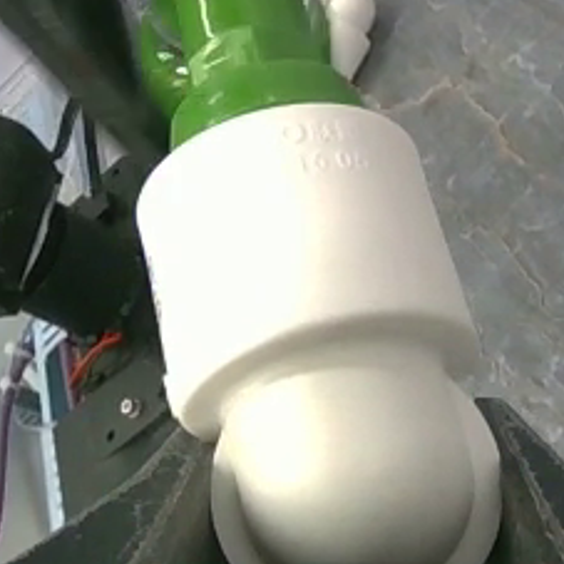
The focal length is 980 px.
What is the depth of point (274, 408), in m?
0.10
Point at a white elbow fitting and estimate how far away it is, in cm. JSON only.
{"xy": [316, 331], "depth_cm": 10.2}
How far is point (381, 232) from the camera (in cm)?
11.0
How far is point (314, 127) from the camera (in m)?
0.11
